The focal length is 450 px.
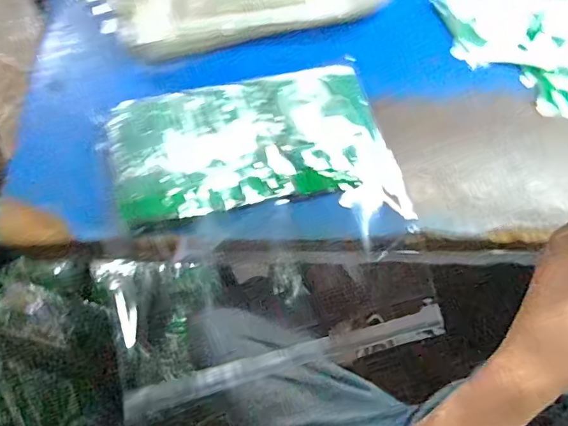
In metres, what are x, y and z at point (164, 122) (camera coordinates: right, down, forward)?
(-0.125, -0.096, 0.471)

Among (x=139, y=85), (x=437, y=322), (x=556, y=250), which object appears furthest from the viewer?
(x=139, y=85)

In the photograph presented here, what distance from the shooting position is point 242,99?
1.616 ft

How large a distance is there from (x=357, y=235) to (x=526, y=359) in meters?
0.21

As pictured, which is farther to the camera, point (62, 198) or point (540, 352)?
point (62, 198)

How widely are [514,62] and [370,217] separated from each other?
268 mm

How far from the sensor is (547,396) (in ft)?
0.89

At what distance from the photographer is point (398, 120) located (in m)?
0.52

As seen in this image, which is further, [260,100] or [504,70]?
[504,70]

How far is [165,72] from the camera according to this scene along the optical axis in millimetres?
529

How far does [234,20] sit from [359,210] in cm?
26.8

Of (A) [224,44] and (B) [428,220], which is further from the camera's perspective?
(A) [224,44]

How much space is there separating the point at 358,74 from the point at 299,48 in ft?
0.26

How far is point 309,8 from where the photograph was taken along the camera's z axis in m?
0.53

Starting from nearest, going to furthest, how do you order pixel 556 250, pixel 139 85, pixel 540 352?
pixel 540 352 < pixel 556 250 < pixel 139 85

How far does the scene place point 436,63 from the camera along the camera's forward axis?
0.55 metres

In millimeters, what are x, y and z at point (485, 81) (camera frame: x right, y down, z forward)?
(238, -155, 538)

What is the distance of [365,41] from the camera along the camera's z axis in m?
0.54

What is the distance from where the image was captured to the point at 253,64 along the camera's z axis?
0.54 metres

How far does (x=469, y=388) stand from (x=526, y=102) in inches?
14.42

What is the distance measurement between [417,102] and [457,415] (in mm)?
354

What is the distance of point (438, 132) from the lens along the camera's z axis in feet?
1.70

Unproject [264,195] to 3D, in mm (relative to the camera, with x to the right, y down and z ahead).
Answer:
(-20, -18, 469)
